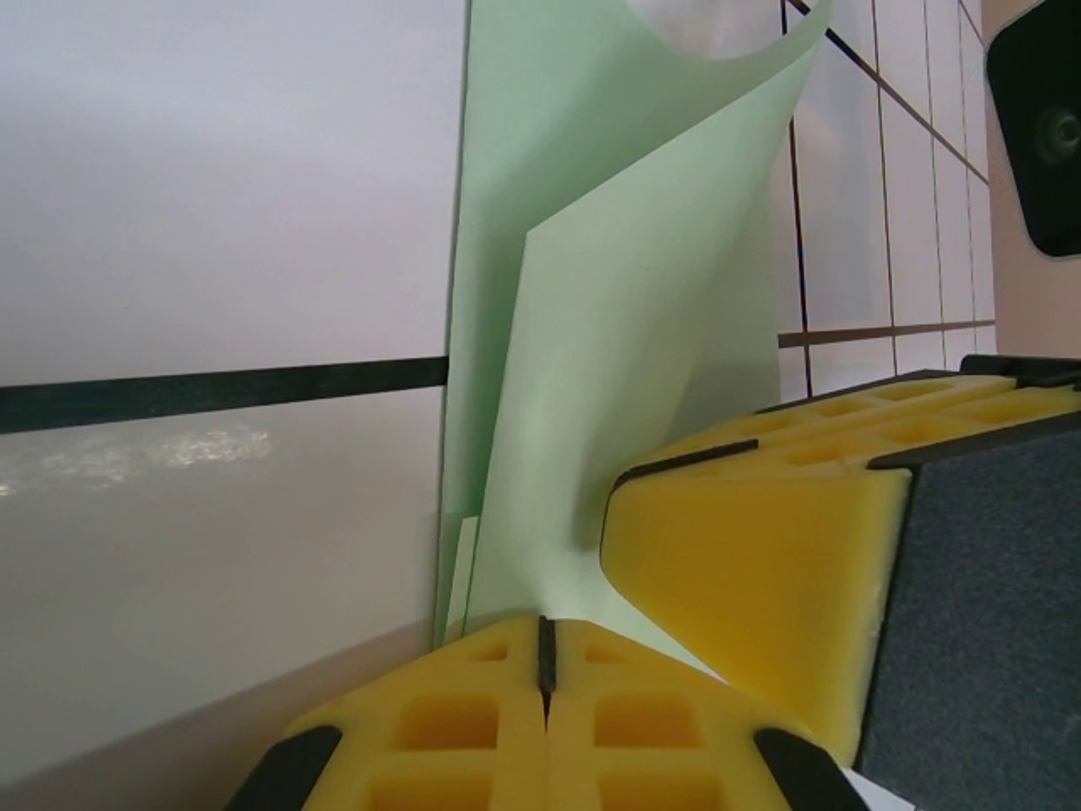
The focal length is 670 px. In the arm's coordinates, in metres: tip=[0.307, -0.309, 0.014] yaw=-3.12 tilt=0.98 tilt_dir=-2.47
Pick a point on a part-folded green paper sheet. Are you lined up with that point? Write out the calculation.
Part-folded green paper sheet: pixel (613, 325)
Spot straight below the gripper: (501, 641)
Error right in the picture ≈ 0.019 m
Error up in the picture ≈ 0.050 m
Picture right, in the arm's axes = (cos(yaw), sin(yaw)) = (cos(-3.12), sin(-3.12)) = (-1.000, -0.022)
Picture up, in the arm's axes = (-sin(yaw), cos(yaw)) = (0.022, -1.000)
Move = error right · picture right + error up · picture up = 0.019 · (-1.000, -0.022) + 0.050 · (0.022, -1.000) = (-0.018, -0.050) m
New position = tip + move = (0.307, -0.309) + (-0.018, -0.050) = (0.289, -0.359) m
Length of the move = √((-0.018)² + (-0.050)²) = 0.053 m
Lined up (within 0.02 m)? 0.053 ≥ 0.02, so no
